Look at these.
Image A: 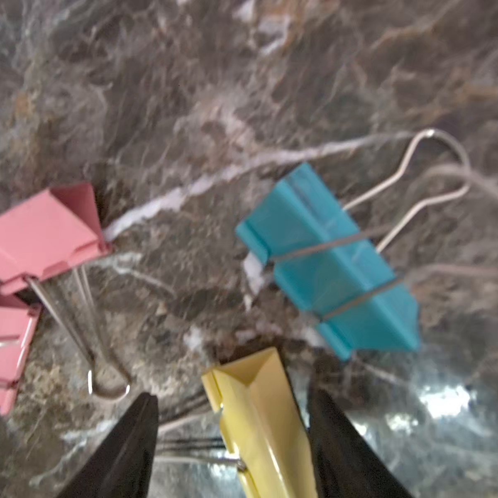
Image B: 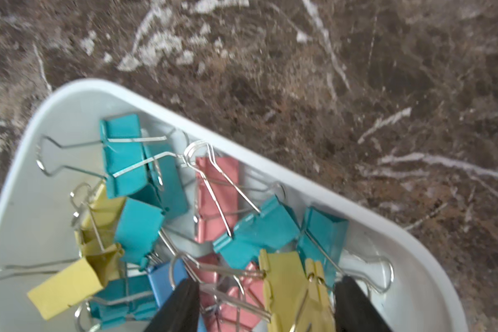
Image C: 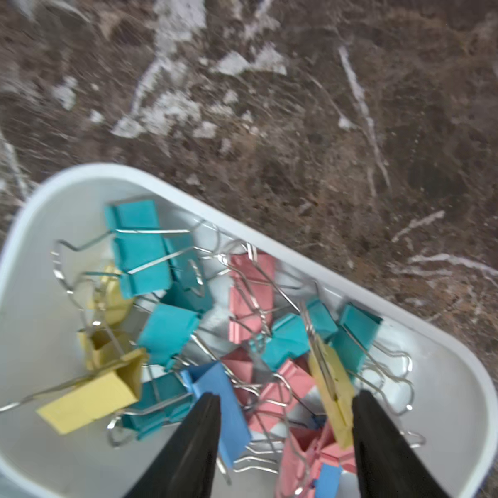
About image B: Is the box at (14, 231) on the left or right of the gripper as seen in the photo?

left

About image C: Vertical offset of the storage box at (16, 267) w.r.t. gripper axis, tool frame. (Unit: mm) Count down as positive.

-23

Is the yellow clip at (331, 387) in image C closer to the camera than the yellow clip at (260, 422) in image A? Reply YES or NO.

NO

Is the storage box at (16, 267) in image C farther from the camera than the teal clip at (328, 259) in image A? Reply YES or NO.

YES

